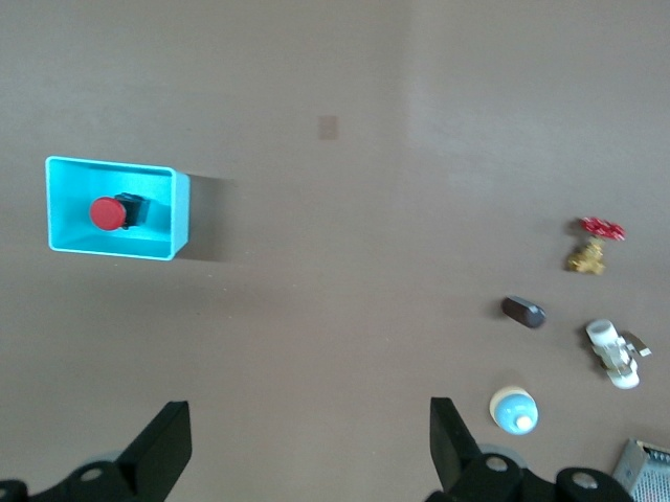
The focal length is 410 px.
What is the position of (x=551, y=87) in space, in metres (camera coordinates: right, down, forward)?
(0.270, -0.214, 0.511)

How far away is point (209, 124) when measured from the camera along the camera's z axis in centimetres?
51.2

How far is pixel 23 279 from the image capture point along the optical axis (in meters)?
0.546

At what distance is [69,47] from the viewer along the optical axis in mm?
490

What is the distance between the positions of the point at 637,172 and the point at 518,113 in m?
0.181

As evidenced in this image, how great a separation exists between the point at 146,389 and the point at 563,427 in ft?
2.045

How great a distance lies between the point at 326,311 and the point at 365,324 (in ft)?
0.194

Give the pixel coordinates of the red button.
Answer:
(107, 213)

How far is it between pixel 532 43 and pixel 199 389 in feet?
2.107

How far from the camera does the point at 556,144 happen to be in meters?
0.526

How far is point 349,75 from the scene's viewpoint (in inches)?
19.82

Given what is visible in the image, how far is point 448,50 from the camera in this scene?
1.640ft

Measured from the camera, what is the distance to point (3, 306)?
0.553 metres

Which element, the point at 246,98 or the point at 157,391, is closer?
the point at 246,98

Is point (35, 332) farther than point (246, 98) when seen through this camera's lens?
Yes

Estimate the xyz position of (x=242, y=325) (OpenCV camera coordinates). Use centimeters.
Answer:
(-13.4, 9.8, 56.7)

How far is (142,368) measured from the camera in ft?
1.890
